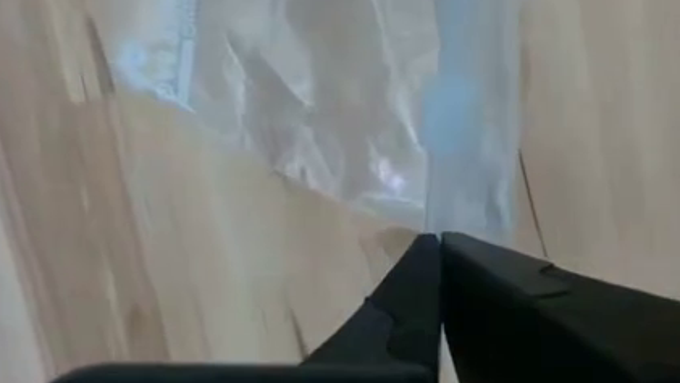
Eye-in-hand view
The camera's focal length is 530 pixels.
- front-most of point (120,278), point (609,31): point (609,31)
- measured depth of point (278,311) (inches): 7.5
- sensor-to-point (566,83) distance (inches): 6.3
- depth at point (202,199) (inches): 7.5
